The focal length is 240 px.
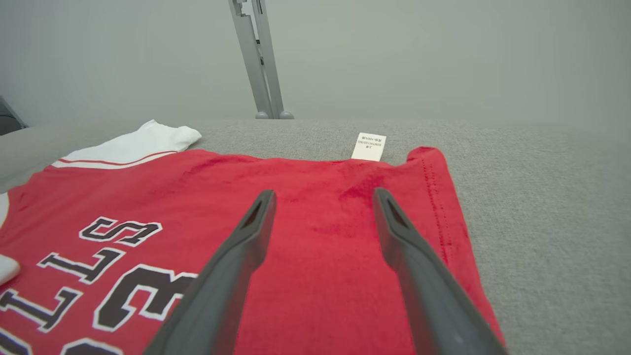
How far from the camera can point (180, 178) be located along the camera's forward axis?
0.736 ft

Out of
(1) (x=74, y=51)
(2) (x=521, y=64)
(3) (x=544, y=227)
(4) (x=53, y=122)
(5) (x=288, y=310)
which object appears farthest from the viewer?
(4) (x=53, y=122)

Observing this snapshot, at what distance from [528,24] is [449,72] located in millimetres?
156

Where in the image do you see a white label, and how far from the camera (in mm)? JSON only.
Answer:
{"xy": [368, 146], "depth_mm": 231}

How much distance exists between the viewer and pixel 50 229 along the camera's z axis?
20.1 cm

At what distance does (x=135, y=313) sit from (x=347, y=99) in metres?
0.581

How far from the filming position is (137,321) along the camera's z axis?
0.137 metres

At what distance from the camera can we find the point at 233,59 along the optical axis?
23.65 inches

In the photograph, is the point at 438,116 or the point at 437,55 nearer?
the point at 437,55

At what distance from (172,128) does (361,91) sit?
432mm

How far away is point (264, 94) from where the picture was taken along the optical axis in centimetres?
64.9

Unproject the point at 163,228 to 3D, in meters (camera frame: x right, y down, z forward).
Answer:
(-0.119, 0.040, 0.189)

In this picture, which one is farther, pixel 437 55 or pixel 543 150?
pixel 437 55

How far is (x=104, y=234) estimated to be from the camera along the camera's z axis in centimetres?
19.0

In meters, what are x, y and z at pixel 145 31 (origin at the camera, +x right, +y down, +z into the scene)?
(-0.426, -0.365, 0.591)

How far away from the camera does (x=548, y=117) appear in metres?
0.546

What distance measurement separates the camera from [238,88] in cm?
64.9

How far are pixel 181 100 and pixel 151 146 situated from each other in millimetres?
485
